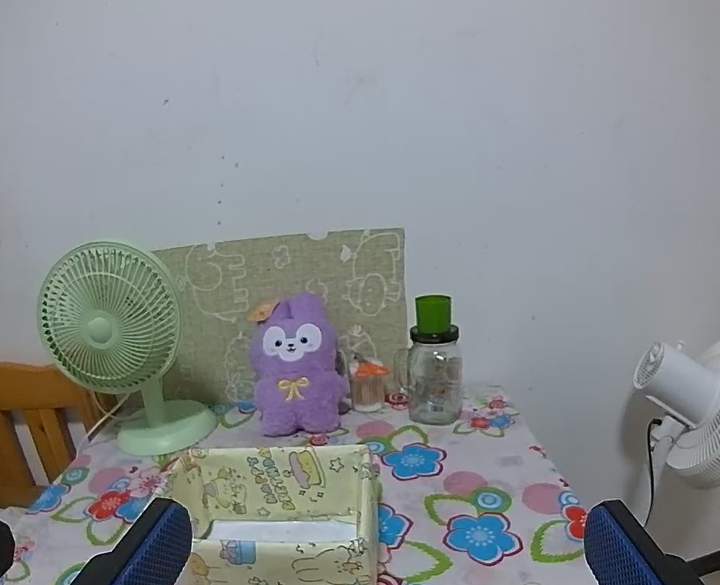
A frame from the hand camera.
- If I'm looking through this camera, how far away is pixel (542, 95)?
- 73.9 centimeters
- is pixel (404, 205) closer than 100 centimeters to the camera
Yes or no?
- Yes
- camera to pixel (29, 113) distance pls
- 71.8 centimeters
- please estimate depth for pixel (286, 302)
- 77.9 centimeters
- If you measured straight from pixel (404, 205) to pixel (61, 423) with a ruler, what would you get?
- 79.6 centimeters
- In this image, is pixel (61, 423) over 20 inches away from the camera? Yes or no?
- Yes
